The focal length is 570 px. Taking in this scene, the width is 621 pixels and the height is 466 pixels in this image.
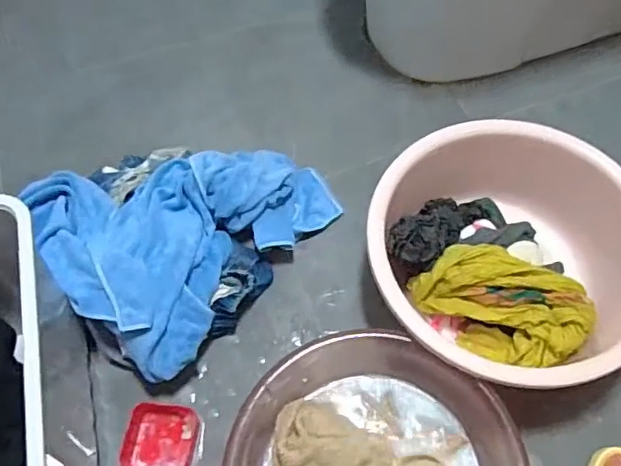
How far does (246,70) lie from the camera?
1167mm

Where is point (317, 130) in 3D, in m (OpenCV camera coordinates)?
(0.013, -0.187, 1.044)

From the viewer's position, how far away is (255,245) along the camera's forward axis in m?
0.875

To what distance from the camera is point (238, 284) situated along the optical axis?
0.832 metres

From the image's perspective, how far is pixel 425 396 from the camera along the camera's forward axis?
767 millimetres

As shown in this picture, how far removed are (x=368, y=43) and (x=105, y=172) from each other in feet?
1.776

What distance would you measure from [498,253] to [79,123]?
30.29 inches

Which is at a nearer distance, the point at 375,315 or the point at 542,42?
the point at 375,315

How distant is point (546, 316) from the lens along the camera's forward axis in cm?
74.5

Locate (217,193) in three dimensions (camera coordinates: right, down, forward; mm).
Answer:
(-138, -59, 859)

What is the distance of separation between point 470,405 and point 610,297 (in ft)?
0.899

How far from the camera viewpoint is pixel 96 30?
1301 mm

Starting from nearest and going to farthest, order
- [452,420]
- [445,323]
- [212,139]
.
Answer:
1. [452,420]
2. [445,323]
3. [212,139]

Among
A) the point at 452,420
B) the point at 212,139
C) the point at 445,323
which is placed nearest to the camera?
the point at 452,420

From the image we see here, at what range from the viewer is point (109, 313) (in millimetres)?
737

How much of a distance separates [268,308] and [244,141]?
0.342m

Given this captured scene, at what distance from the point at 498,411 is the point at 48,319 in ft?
1.793

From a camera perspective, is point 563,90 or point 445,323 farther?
point 563,90

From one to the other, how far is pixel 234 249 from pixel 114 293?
0.647 feet

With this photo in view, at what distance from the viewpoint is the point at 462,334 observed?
0.833 metres

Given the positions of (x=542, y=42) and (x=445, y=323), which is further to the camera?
(x=542, y=42)

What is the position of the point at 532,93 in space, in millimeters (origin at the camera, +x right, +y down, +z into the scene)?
(427, -268, 1086)

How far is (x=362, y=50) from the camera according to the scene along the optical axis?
1112mm
